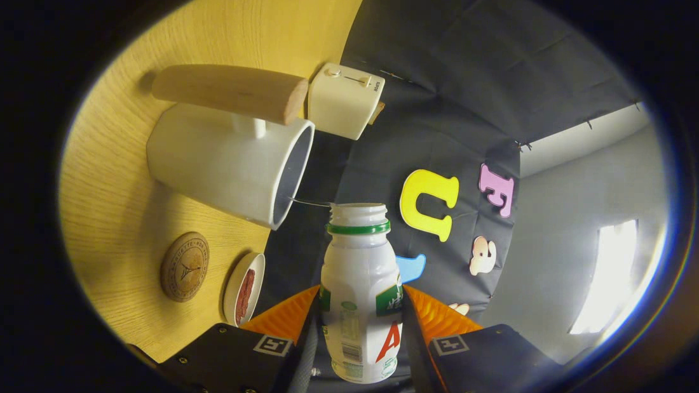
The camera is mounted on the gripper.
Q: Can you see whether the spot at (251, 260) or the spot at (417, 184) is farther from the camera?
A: The spot at (417, 184).
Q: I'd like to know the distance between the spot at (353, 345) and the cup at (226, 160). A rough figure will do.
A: 0.14 meters.
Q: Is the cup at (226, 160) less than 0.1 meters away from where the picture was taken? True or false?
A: True.
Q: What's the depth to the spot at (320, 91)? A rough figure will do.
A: 0.35 meters.
